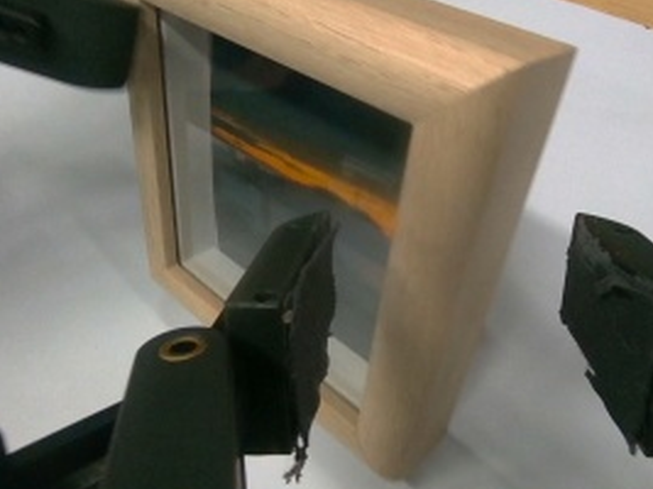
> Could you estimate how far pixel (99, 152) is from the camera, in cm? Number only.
28.3
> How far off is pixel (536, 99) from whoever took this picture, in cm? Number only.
7.6
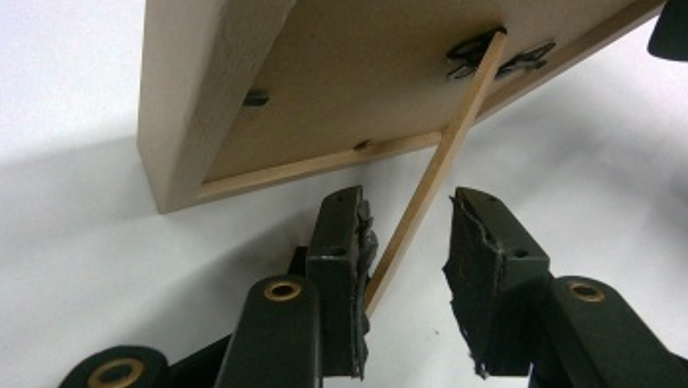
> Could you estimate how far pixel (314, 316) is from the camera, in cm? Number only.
6.5
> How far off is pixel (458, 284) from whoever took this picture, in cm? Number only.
9.3
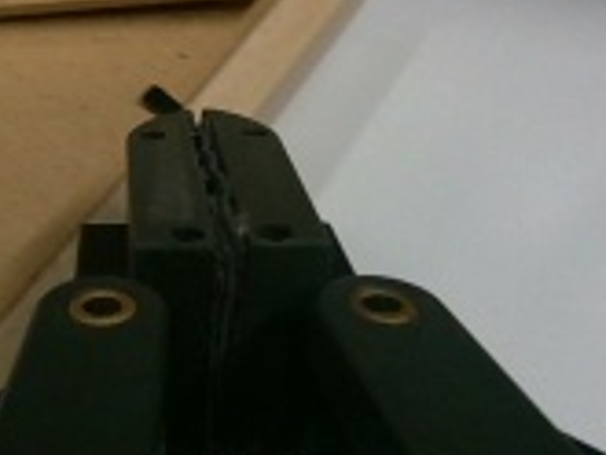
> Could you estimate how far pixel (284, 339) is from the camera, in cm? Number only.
7.6
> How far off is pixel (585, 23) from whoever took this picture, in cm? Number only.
20.8
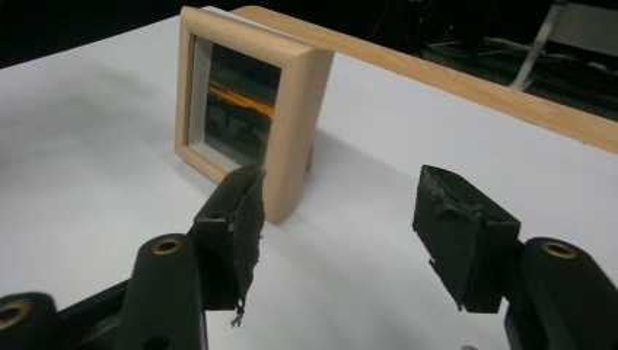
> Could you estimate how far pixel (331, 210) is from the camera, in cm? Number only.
24.6
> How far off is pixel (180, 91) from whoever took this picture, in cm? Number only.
24.8
